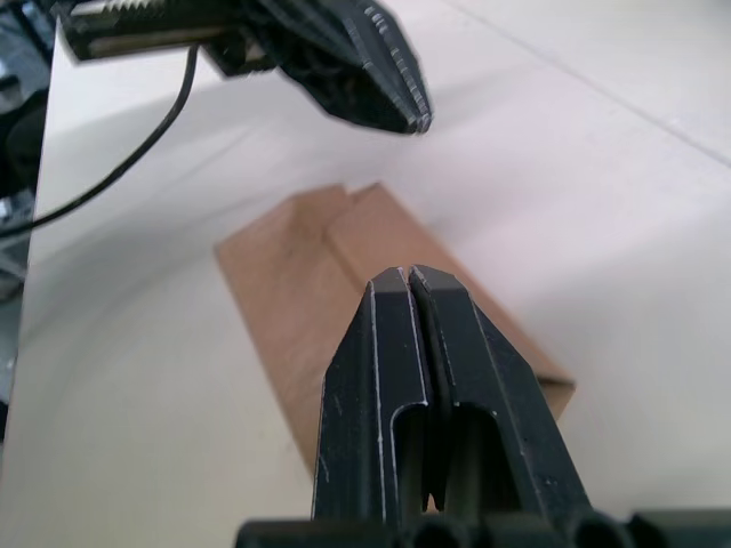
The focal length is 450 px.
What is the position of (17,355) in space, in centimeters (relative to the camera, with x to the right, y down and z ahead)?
(-17.3, 4.1, 21.7)

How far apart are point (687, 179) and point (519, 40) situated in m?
0.17

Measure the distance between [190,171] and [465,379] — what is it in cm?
25.9

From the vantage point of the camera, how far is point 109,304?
22.8cm

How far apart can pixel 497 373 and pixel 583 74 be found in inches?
12.04

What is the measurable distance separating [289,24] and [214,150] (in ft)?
0.59

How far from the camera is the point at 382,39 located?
0.12m

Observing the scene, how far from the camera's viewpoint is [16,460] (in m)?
0.18

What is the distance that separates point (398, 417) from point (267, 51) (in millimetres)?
126

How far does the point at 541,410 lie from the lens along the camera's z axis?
62 millimetres

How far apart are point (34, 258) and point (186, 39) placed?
7.58 inches

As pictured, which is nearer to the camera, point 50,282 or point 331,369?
point 331,369

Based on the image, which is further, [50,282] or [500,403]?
[50,282]

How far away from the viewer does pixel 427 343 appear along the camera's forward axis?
0.07 metres

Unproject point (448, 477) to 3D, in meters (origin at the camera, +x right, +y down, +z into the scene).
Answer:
(0.012, 0.030, 0.064)

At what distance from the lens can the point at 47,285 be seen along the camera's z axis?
242 mm

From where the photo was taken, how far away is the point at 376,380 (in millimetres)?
62

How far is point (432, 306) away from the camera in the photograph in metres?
0.07

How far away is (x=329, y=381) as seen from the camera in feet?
0.22

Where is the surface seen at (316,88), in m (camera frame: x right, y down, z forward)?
(-0.015, -0.055, 0.133)
